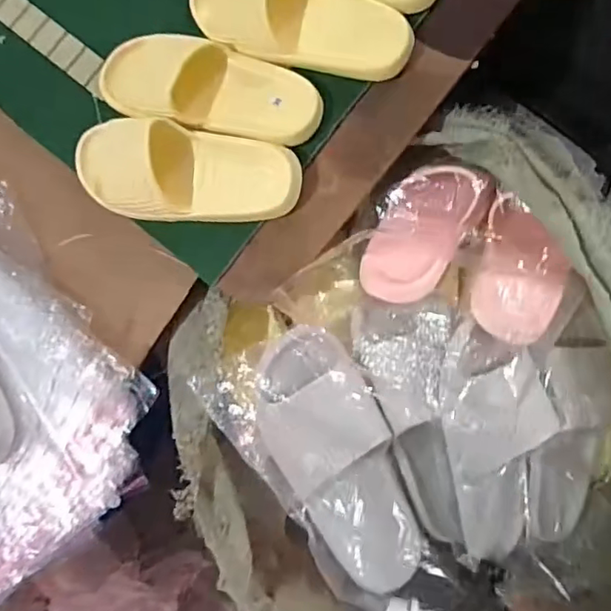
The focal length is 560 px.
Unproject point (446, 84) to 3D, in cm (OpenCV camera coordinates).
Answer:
(15.3, -24.1, 56.9)

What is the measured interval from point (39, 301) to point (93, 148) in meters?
0.17

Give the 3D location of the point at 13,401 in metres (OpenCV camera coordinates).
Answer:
(-0.292, 0.090, 0.626)

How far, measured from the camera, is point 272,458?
580 mm

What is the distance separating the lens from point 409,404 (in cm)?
55.8

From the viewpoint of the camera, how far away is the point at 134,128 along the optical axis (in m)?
0.56

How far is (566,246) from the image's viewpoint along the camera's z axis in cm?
54.3

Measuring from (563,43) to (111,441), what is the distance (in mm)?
771

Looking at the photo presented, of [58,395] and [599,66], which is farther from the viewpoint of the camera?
[599,66]

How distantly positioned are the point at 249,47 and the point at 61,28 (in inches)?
9.37

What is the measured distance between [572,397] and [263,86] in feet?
1.49

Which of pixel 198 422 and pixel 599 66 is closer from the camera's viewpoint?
pixel 198 422

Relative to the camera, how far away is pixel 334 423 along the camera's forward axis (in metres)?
0.56

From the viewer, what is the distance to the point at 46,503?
24.81 inches

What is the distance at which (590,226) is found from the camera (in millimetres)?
535

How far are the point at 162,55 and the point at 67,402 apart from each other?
37.2 centimetres

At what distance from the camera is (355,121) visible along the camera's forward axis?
0.58 meters

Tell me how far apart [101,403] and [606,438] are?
21.79 inches

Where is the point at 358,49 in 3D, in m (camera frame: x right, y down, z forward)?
(0.058, -0.276, 0.568)

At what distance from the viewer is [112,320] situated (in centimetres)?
64.6
